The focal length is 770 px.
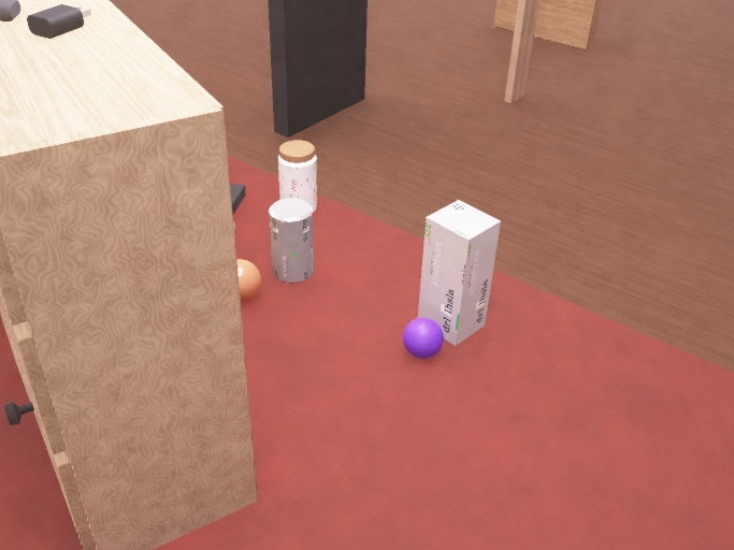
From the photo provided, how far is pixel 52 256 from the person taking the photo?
58.3 centimetres

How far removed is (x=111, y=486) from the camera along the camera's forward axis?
2.440ft

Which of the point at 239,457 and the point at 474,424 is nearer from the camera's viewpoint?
the point at 239,457

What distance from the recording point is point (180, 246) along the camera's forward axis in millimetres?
640

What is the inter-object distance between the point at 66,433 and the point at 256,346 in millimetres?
425

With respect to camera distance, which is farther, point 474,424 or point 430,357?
point 430,357

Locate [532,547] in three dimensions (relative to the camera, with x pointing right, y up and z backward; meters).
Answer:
(0.181, -0.298, -0.840)

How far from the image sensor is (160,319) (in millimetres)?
669

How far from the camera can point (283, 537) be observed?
84.2 centimetres

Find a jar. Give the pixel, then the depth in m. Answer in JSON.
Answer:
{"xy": [298, 172], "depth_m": 1.308}

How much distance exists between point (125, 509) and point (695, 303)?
185.4cm

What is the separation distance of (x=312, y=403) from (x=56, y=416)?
37.9 centimetres

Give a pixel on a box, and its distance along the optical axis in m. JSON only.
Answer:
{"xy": [458, 269], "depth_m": 1.029}

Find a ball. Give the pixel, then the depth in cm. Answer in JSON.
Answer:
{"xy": [422, 337], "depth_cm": 104.2}

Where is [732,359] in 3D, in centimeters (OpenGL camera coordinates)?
(95.8, -22.1, -200.1)

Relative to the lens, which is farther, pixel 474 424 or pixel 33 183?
pixel 474 424

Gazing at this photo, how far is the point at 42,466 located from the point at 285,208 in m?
0.484

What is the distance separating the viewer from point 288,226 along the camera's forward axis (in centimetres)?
114.2

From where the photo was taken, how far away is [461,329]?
1090 mm

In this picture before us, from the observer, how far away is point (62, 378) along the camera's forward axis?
64.8 cm
